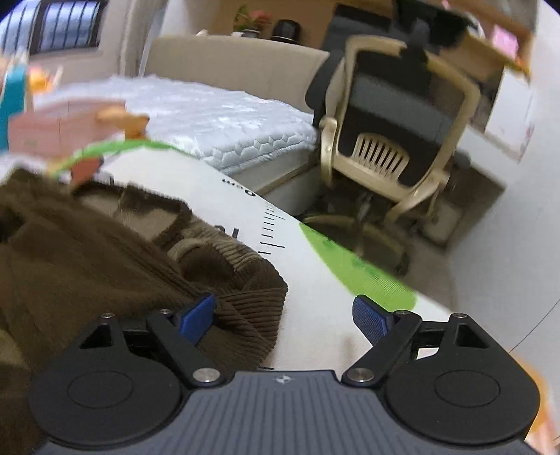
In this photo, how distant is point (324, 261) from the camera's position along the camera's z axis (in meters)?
0.20

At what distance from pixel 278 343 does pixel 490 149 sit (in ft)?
4.22

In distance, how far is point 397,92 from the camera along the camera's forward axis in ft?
2.25

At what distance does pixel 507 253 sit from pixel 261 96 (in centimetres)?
133.6

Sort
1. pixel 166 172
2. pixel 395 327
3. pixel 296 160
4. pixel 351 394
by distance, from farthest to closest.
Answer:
1. pixel 296 160
2. pixel 166 172
3. pixel 395 327
4. pixel 351 394

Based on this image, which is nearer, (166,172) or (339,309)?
(339,309)

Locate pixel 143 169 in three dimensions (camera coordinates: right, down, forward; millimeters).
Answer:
(-154, -74, 244)

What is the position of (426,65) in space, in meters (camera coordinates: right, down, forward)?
(0.399, -0.493, 0.542)

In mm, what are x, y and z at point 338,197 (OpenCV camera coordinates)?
(254, -200, 1246)

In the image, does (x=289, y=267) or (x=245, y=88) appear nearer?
(x=289, y=267)

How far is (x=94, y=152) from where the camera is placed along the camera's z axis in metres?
0.27

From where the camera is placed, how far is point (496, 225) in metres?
0.93

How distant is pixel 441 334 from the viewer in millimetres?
78

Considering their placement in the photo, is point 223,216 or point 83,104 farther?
point 83,104

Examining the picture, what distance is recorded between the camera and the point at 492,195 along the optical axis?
1.04 meters

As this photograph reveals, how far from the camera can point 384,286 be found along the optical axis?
0.21 m

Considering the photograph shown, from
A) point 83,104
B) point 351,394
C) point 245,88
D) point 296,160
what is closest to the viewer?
point 351,394

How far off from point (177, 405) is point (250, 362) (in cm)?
7.1

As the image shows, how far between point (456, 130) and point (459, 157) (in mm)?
130

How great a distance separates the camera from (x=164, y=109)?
2.071 ft

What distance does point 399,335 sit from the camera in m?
0.07

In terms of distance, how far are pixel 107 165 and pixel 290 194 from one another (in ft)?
2.44

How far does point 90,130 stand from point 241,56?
3.633ft
